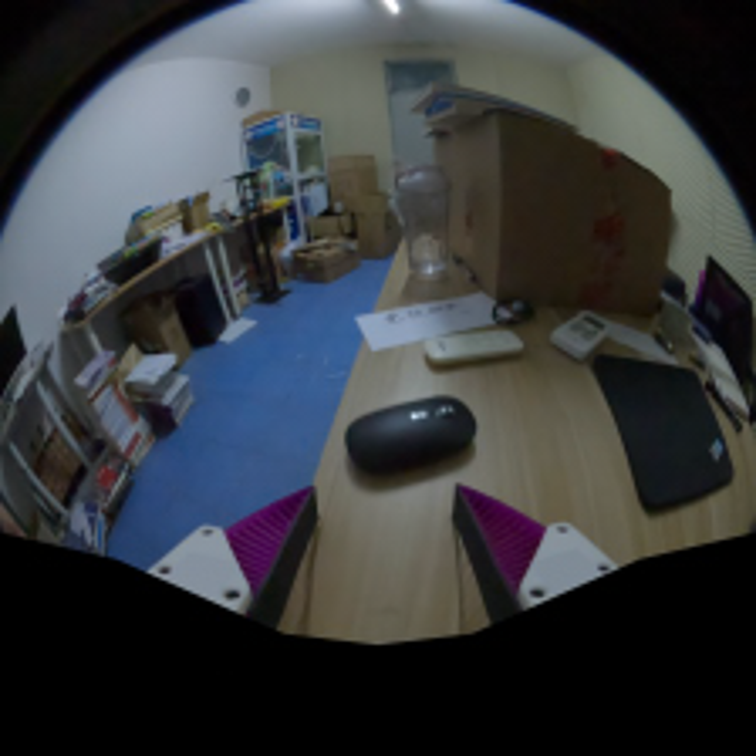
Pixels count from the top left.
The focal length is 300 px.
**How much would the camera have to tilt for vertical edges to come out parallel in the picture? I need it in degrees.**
39°

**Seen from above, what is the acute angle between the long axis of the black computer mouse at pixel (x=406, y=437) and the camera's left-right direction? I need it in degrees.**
14°

